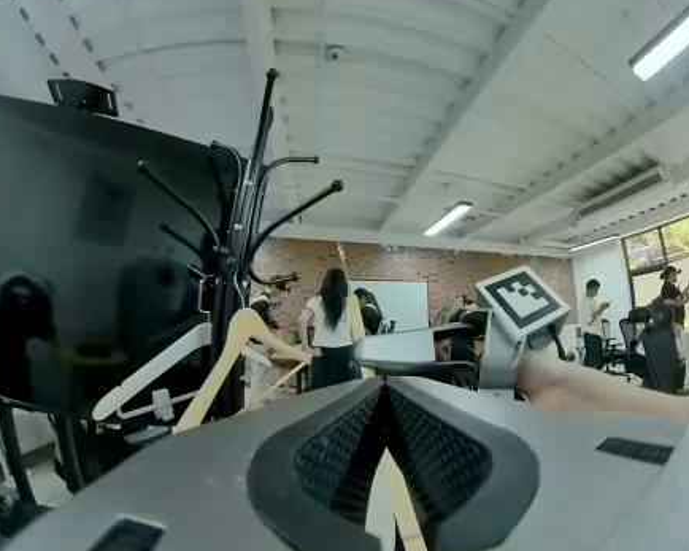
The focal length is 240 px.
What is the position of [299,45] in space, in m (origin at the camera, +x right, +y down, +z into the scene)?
(-0.369, -1.520, 1.204)

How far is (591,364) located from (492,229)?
290.2 cm

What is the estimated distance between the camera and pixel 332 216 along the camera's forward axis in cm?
402.8

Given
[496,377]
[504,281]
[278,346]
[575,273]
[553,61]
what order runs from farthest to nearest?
[575,273] > [553,61] > [278,346] > [504,281] > [496,377]

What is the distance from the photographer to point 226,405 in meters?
0.385

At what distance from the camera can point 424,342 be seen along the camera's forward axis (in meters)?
0.182

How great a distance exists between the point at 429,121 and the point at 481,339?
89.36 inches

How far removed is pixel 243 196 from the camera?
1.452 ft

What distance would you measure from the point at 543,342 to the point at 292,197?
3427 millimetres

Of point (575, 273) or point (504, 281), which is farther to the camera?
point (575, 273)

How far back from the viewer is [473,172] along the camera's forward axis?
2.517 m

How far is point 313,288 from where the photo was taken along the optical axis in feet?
13.122

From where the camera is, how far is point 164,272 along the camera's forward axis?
0.471 meters

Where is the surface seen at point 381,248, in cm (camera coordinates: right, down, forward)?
(66.6, -48.7, 426.4)

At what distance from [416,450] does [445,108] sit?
2.287m

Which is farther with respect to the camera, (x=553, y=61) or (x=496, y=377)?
(x=553, y=61)

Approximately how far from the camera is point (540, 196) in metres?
2.490

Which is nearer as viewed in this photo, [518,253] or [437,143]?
[437,143]

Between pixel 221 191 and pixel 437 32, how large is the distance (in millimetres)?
1610

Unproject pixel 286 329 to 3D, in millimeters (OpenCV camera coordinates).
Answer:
(-931, 864, 3841)

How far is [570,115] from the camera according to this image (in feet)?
4.231

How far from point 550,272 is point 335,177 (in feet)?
17.504

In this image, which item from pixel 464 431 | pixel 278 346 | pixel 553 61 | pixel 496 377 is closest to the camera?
pixel 464 431
